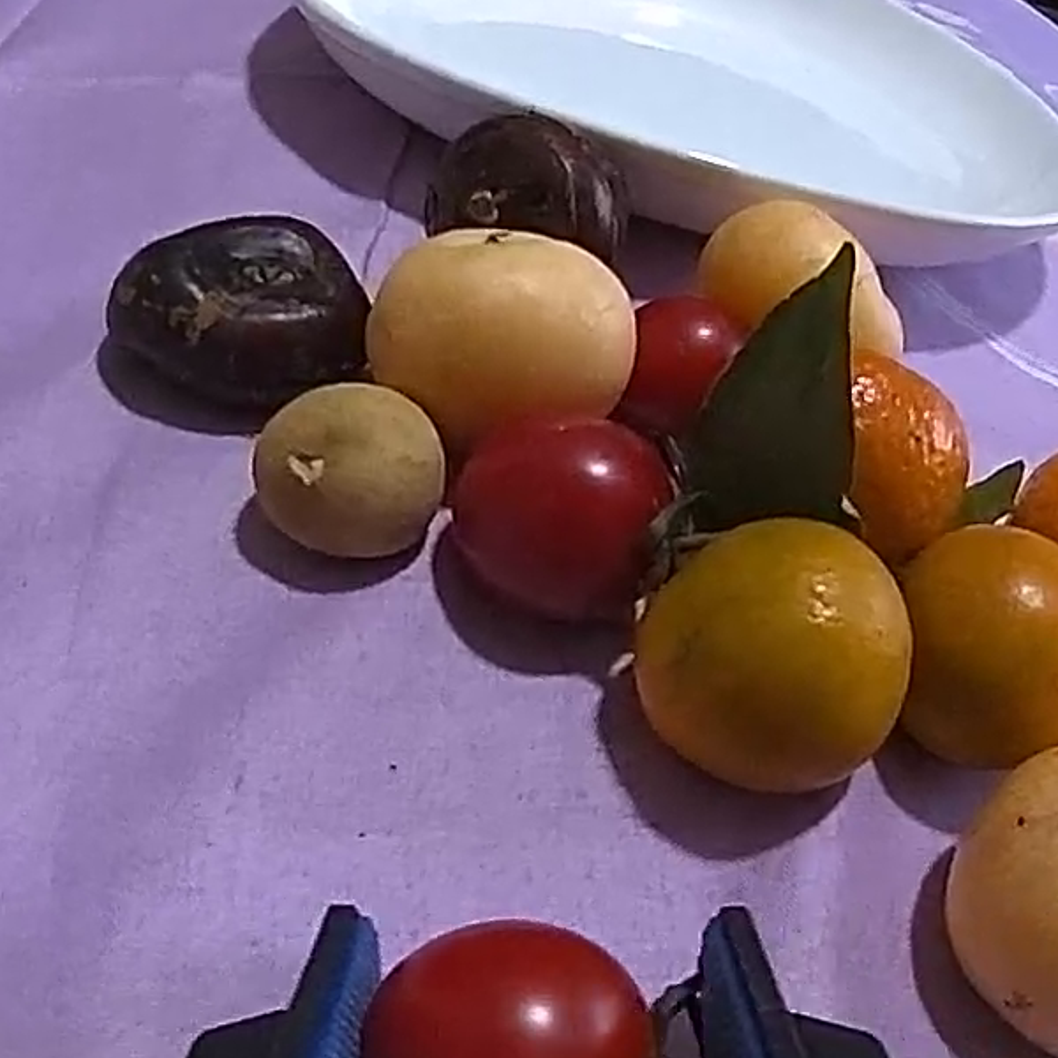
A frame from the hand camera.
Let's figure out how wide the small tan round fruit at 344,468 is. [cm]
It's about 2.8 centimeters across.
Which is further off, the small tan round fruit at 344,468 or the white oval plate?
The white oval plate is the more distant one.
